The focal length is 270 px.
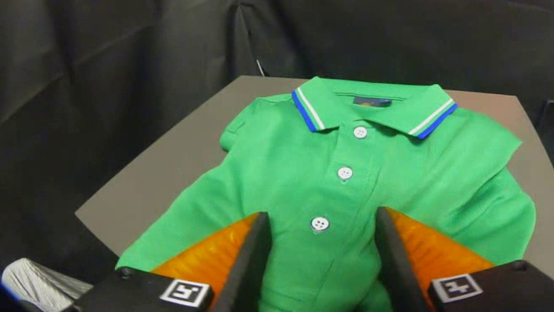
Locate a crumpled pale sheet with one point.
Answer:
[38, 284]

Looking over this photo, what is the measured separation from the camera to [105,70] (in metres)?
0.506

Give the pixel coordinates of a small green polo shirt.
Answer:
[333,174]

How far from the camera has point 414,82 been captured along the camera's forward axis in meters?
0.726

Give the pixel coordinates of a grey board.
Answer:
(148,174)

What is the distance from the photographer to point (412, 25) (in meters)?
0.589

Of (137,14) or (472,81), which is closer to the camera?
(137,14)

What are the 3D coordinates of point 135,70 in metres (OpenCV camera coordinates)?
(-0.365, -0.217, 0.575)

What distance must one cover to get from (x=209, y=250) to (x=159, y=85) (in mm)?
660

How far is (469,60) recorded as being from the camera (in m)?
0.578

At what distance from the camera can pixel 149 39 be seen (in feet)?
1.869

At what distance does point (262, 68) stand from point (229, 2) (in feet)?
0.988

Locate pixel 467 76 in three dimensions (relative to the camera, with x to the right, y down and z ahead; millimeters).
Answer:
(560, -248, 619)

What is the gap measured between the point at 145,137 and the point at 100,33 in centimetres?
33.2

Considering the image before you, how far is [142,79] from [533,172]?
765mm

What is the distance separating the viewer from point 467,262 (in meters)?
0.078

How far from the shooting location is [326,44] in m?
0.772

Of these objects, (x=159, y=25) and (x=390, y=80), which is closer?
(x=159, y=25)

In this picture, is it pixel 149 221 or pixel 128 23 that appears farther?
pixel 128 23

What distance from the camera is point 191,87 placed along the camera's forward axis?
0.735 meters
